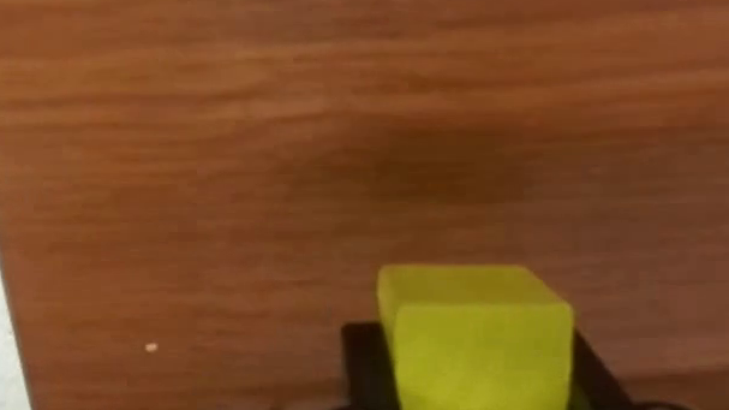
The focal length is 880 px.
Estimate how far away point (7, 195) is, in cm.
20.6
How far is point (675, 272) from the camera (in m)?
0.20
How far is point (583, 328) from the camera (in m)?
0.20
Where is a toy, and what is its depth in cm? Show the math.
Position in the image: (484, 387)
Edge pixels: (393, 368), (572, 368)
Size in pixels = 572 - 393 = 179 px
True size: about 2.9 cm
Depth = focal length * true size / size in pixels = 880 * 2.9 / 179 = 14.3 cm
